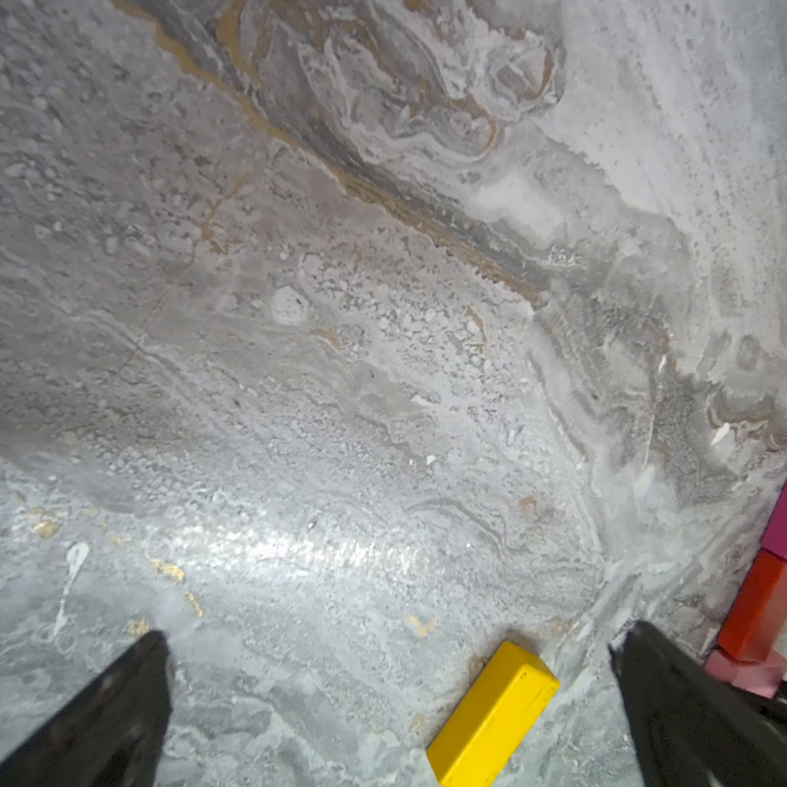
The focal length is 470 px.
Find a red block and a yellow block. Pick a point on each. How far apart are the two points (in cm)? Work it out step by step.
Red block: pixel (771, 589), depth ≈ 26.1 cm
Yellow block: pixel (499, 710), depth ≈ 19.3 cm
Gap in the image plane ≈ 16.9 cm
Depth gap = 26.1 − 19.3 = 6.8 cm
Total distance = √(gap in the image plane² + depth gap²) = √(16.9² + 6.8²) = 18.2 cm
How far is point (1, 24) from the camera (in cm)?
9.5
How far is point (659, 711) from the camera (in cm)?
8.3
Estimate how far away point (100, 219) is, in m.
0.110
